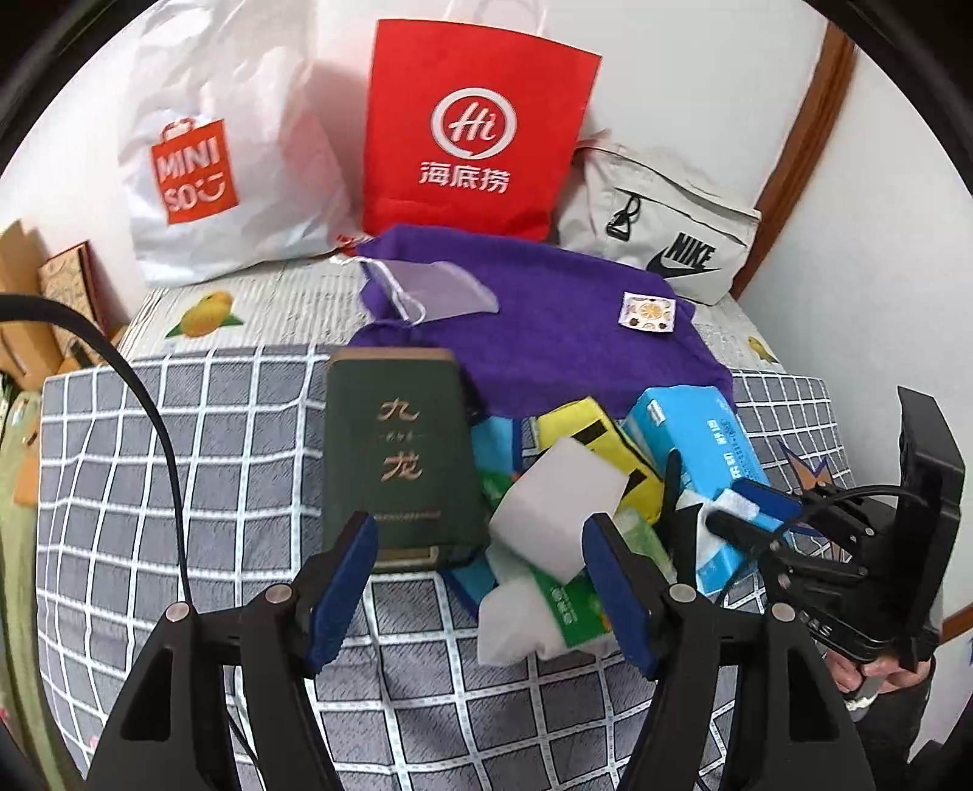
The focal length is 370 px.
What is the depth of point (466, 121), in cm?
28.9
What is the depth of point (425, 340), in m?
0.303
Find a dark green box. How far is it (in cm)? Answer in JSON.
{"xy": [399, 451], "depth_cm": 18.0}
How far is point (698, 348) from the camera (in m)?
0.349
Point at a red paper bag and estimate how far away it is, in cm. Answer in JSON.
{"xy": [475, 128], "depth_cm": 29.6}
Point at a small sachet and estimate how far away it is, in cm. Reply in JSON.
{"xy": [648, 312], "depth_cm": 38.1}
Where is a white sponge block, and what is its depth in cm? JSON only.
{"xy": [557, 505], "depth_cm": 16.7}
